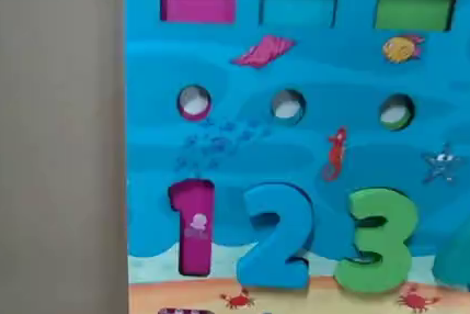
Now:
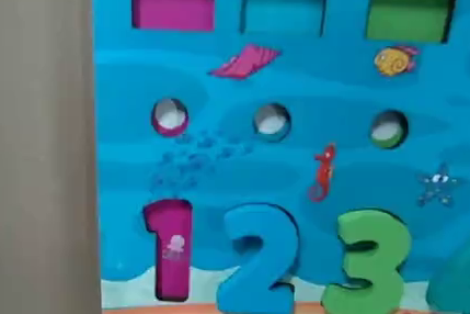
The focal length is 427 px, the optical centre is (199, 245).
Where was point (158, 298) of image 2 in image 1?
[181, 273]
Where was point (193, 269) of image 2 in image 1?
[214, 245]
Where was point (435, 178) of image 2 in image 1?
[440, 157]
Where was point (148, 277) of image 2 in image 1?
[172, 253]
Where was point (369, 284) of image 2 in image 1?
[379, 258]
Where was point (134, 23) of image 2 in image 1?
[161, 17]
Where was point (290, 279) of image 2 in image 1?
[305, 254]
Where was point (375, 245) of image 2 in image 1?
[384, 220]
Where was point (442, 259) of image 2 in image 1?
[447, 234]
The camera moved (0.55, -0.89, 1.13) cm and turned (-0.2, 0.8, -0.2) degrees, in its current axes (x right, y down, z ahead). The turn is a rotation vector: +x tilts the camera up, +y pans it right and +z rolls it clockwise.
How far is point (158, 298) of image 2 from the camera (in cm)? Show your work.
Same point in image 1: (181, 273)
Lens distortion: small
Corrected for the turn = (181, 273) rotated by (0.2, -0.8, 0.2) degrees = (175, 271)
Shift in y = 271 - 298 = -27 px
Pixels from centre = 271 - 245 = 26 px
Depth = (focal length × move down - pixels from centre × move ahead) / shift = (427 × (-0.89) - 26 × 1.13) / (-27) = (-380.03 - 29.38) / (-27) = -409.41 / (-27) = 15.2 cm
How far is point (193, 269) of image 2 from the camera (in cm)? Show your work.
Same point in image 1: (214, 245)
Lens distortion: small
Corrected for the turn = (214, 245) rotated by (0.2, -0.8, 0.2) degrees = (208, 244)
Shift in y = 244 - 269 = -25 px
Pixels from centre = 244 - 245 = -1 px
Depth = (focal length × move down - pixels from centre × move ahead) / shift = (427 × (-0.89) - (-1) × 1.13) / (-25) = (-380.03 - (-1.13)) / (-25) = -378.9 / (-25) = 15.2 cm
